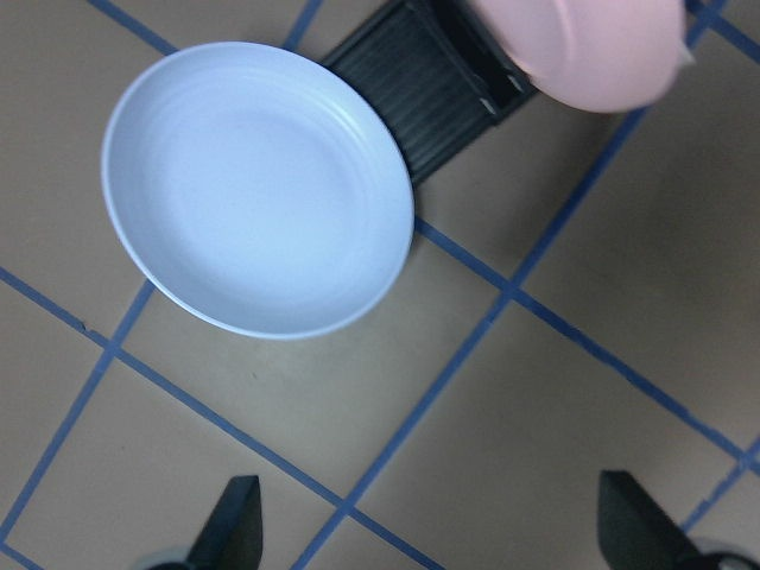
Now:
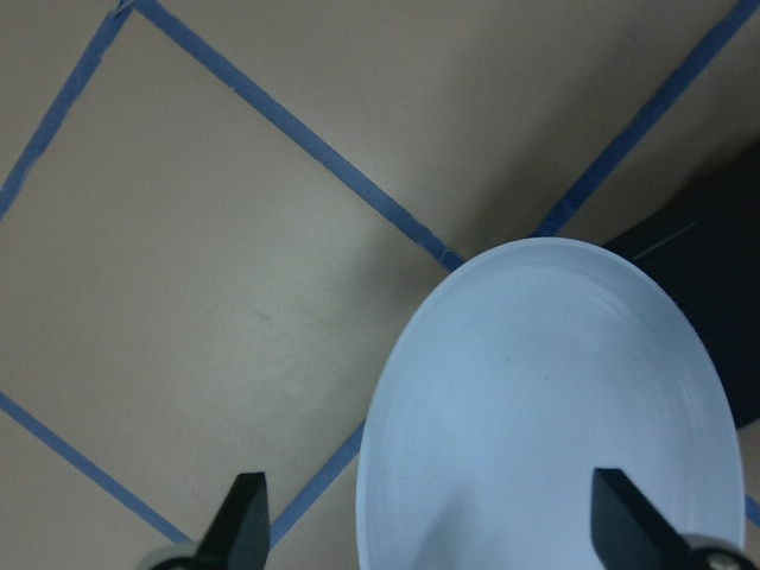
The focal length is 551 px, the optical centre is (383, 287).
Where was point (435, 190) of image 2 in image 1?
[197, 40]
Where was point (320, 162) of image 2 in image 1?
[124, 29]
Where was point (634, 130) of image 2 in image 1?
out of view
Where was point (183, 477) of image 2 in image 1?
[64, 262]
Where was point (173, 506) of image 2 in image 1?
[60, 284]
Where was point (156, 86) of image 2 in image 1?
out of view
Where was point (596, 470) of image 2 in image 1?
on the gripper
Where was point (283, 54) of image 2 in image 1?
out of view
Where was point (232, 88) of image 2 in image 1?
out of view
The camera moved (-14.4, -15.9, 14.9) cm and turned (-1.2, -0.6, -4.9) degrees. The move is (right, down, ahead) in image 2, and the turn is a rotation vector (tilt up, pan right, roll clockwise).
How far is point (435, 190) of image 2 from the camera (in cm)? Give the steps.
Same point in image 1: (197, 40)
Lens distortion: small
Corrected for the turn = (197, 40) rotated by (1.2, 0.6, 4.9) degrees = (224, 12)
Disparity in x = 224 − 435 = -211 px
Pixels from centre = 224 − 383 = -159 px
Depth = (focal length × move right − pixels from centre × move ahead) ÷ disparity = (551 × (-14.4) − (-159) × 14.9) ÷ (-211) = (-7934.4 − (-2369.1)) ÷ (-211) = -5565.3 ÷ (-211) = 26.4 cm
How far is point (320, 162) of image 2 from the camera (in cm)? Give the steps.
Same point in image 1: (124, 29)
Lens distortion: small
Corrected for the turn = (124, 29) rotated by (1.2, 0.6, 4.9) degrees = (152, -5)
Disparity in x = 152 − 320 = -168 px
Pixels from centre = 152 − 383 = -231 px
Depth = (focal length × move right − pixels from centre × move ahead) ÷ disparity = (551 × (-14.4) − (-231) × 14.9) ÷ (-168) = (-7934.4 − (-3441.9)) ÷ (-168) = -4492.5 ÷ (-168) = 26.7 cm
